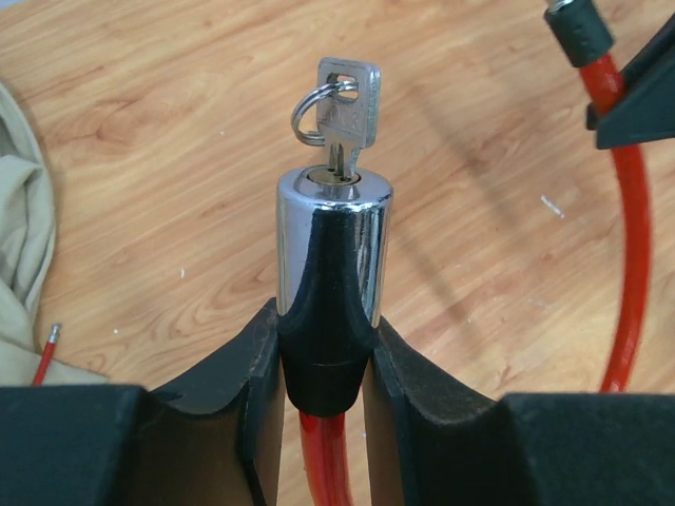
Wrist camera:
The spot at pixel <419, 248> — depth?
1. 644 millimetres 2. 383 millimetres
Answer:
2
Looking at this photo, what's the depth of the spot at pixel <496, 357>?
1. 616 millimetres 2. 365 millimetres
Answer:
2
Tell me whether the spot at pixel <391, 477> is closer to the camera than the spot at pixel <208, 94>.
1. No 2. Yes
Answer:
2
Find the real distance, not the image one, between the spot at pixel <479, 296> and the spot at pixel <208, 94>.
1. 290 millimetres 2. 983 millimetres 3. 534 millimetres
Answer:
1
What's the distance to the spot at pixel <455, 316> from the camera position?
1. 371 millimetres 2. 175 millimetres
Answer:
1
